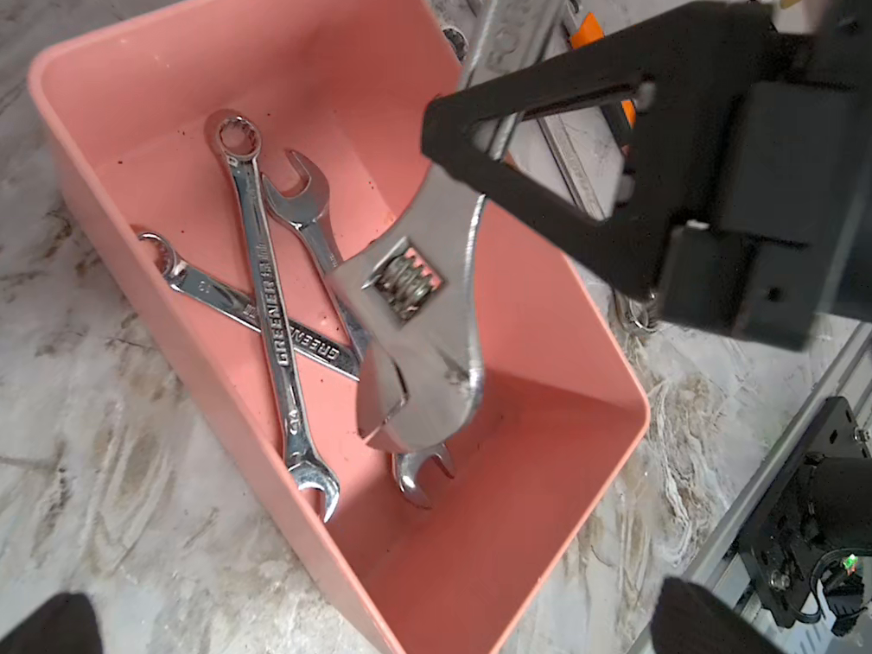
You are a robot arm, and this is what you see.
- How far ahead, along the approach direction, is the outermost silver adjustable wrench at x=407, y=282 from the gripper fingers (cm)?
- 10.8 cm
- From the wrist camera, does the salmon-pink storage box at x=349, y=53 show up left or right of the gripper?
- Left
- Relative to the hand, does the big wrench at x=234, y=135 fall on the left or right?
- Left
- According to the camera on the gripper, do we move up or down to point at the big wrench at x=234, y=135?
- Up
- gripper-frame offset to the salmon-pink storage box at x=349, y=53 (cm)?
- Left 1.4 cm; up 5.5 cm; forward 22.8 cm
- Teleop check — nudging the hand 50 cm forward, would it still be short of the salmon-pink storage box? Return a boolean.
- False
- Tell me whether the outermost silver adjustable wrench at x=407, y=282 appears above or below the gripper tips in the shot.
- Above
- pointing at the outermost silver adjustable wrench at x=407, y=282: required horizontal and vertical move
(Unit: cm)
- Right 0.9 cm; up 0.2 cm
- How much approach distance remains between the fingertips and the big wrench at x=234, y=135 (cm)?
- 21.0 cm
